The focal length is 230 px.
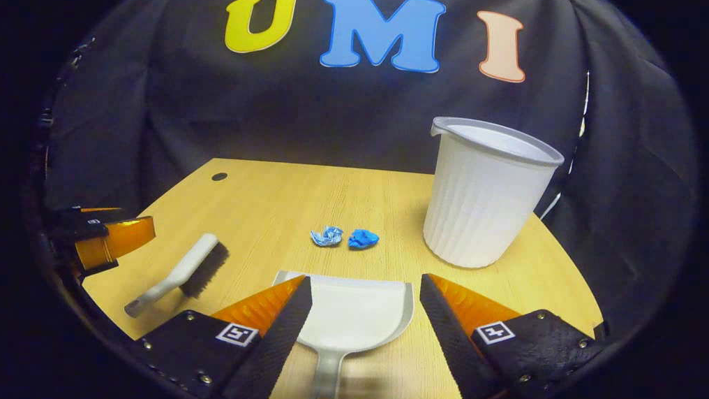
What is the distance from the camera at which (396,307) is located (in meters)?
0.284

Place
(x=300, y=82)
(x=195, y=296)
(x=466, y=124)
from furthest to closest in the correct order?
(x=300, y=82) → (x=466, y=124) → (x=195, y=296)

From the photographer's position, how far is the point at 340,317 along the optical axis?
269mm

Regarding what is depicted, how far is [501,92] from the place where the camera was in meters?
0.498

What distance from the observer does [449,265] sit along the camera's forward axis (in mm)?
360

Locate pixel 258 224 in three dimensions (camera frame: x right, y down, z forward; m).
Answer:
(-0.197, 0.061, 0.427)

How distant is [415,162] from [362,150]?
0.171 m

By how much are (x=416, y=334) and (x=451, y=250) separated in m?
0.169

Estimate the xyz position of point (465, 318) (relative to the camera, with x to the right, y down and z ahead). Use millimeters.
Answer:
(52, 67, 84)

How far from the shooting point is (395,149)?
648 millimetres

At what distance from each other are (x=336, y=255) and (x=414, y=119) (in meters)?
0.473

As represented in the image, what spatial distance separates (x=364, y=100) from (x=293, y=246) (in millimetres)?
468

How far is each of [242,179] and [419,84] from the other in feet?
1.928

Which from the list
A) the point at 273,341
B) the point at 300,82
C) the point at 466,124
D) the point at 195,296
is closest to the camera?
the point at 273,341

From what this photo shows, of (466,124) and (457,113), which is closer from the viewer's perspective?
(466,124)

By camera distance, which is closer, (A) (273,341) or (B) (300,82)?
(A) (273,341)

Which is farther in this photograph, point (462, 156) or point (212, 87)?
point (212, 87)

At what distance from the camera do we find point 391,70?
51.1 cm

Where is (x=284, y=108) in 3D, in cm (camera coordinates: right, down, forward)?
(-21.5, -30.4, 59.6)

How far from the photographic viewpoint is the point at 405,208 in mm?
513

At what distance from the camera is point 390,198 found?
0.547 metres

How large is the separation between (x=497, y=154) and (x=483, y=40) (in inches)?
21.09

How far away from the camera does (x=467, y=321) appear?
3.21 inches
